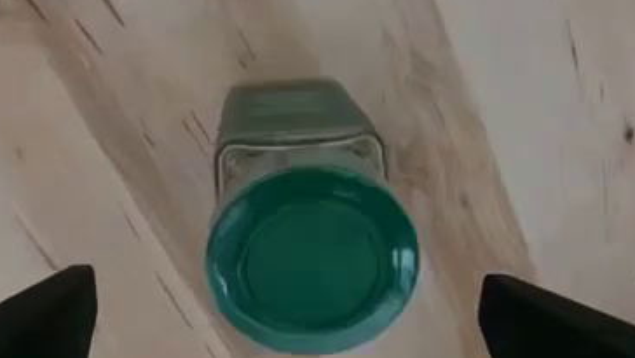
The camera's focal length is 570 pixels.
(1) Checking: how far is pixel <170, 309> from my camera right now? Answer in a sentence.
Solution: From the lens, pixel <170, 309> is about 9.6 in away.
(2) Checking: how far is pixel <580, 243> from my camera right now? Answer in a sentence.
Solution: From the lens, pixel <580, 243> is about 9.9 in away.
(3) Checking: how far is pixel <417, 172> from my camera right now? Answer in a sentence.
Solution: From the lens, pixel <417, 172> is about 9.1 in away.
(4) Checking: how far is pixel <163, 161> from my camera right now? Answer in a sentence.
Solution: From the lens, pixel <163, 161> is about 8.6 in away.
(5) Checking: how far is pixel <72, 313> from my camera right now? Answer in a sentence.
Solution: From the lens, pixel <72, 313> is about 3.4 in away.
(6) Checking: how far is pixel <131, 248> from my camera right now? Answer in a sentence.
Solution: From the lens, pixel <131, 248> is about 9.1 in away.
